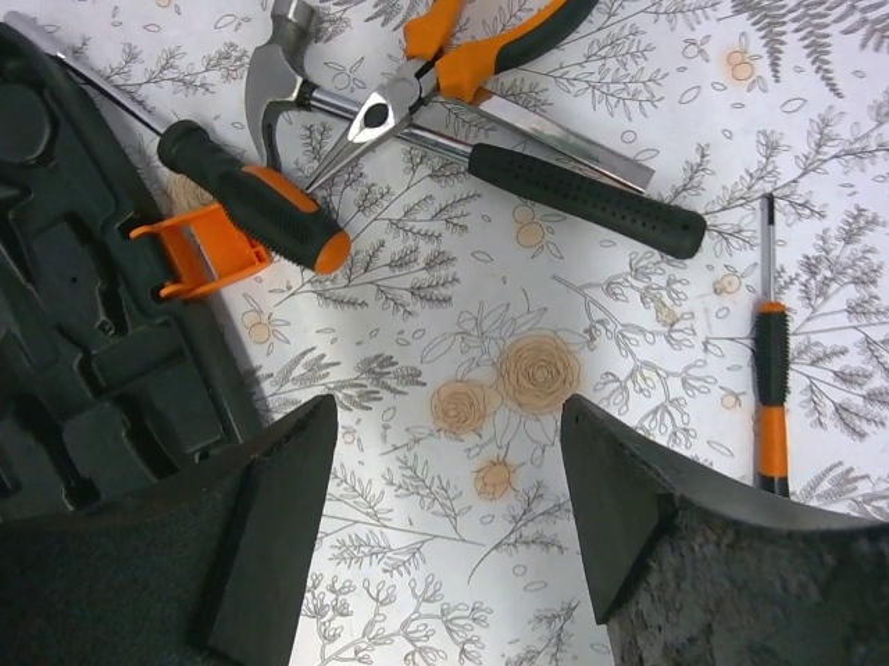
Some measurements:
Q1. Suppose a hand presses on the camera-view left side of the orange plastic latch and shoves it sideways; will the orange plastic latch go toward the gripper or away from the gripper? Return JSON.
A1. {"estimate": "toward the gripper"}

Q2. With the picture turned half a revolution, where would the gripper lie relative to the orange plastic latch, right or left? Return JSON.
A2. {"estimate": "left"}

